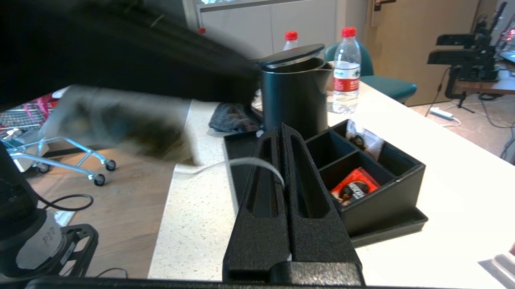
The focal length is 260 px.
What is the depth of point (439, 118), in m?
2.23
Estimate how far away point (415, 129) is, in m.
0.57
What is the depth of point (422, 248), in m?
0.32
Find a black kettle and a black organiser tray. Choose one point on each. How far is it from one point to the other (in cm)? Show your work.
Black kettle: at (295, 72), depth ≈ 44.1 cm
Black organiser tray: at (383, 217), depth ≈ 33.6 cm
Gap across the image ≈ 23.9 cm
Depth gap = 44.1 - 33.6 = 10.5 cm
Distance = sqrt(gap across the image^2 + depth gap^2) = sqrt(23.9^2 + 10.5^2) = 26.1 cm
